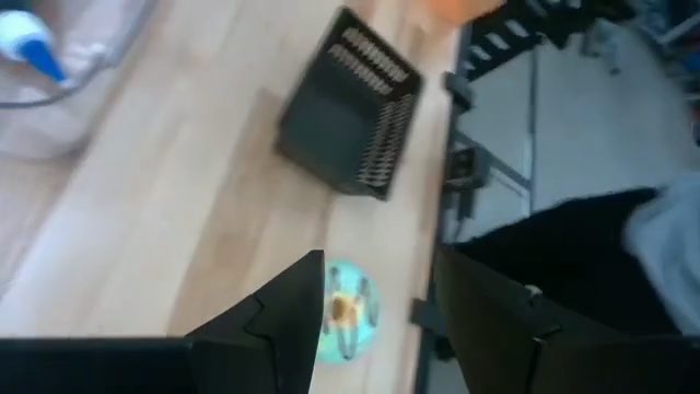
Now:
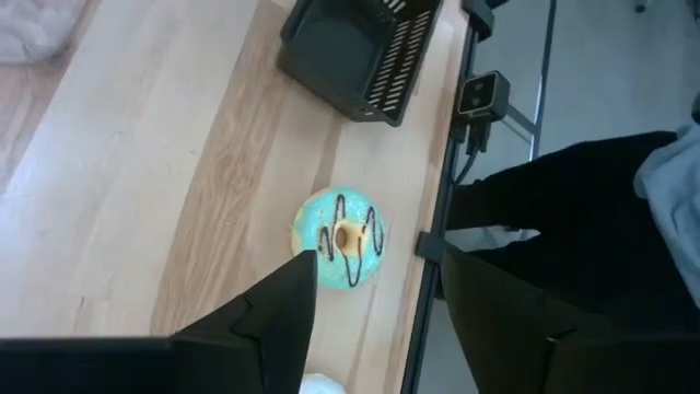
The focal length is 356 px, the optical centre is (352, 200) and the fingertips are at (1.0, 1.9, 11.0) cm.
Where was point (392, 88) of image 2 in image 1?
[379, 163]
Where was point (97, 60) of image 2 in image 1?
[111, 153]
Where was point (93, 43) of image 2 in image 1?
[109, 139]
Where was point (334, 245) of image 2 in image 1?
[329, 318]
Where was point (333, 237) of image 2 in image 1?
[328, 309]
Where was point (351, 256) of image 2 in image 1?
[346, 328]
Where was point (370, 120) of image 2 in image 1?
[360, 194]
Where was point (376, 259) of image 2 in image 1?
[371, 330]
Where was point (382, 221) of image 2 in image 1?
[375, 292]
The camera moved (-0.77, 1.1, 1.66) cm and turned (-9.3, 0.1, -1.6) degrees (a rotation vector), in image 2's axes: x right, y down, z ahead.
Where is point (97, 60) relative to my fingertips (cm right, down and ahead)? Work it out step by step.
In image 1: (111, 153)
Lens distortion: small, but the point shifts too little to triangulate reliably
Estimated depth ≈ 22.3 cm
Right of the camera ≈ -16.2 cm
Down from the camera ≈ -8.9 cm
From the fingertips = (right, down, depth) − fingertips = (-16.2, -8.9, 22.3) − (1.0, 1.9, 11.0) = (-17.2, -10.8, 11.3) cm
Between the fingers? no
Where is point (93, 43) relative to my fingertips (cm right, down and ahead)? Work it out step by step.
In image 1: (109, 139)
Lens distortion: small, but the point shifts too little to triangulate reliably
Estimated depth ≈ 22.3 cm
Right of the camera ≈ -16.5 cm
Down from the camera ≈ -10.0 cm
From the fingertips = (right, down, depth) − fingertips = (-16.5, -10.0, 22.3) − (1.0, 1.9, 11.0) = (-17.5, -11.9, 11.3) cm
Between the fingers? no
